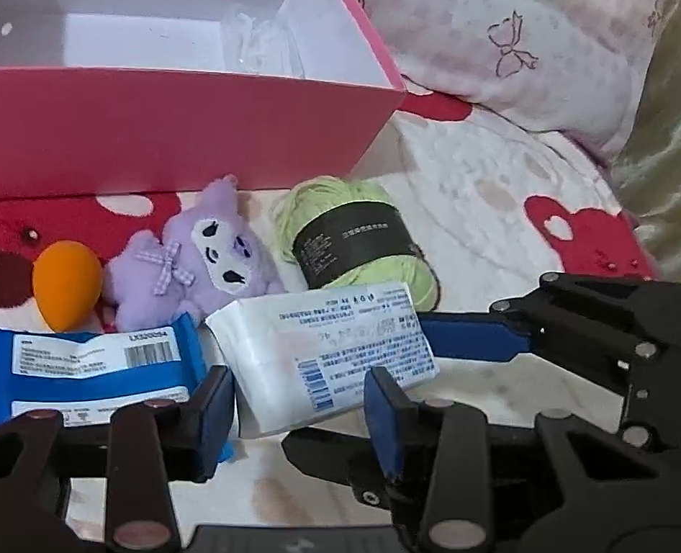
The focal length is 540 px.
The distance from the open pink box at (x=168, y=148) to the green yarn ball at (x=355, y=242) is thirteen centimetres.
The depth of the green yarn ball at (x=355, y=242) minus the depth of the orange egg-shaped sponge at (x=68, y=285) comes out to six centimetres.
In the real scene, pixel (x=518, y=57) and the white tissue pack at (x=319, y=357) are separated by fifty centimetres, point to point.
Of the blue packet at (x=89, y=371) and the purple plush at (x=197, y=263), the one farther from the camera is the purple plush.
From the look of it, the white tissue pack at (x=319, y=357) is sixteen centimetres from the camera.
